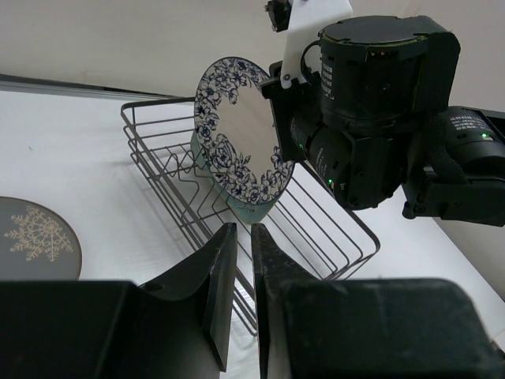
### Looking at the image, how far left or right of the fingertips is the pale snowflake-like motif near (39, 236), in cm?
27.3 cm left

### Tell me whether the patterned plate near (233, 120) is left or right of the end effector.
left

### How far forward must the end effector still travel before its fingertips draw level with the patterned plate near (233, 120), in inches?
11.7 in

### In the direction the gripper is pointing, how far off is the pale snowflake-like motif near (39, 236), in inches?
5.0 in

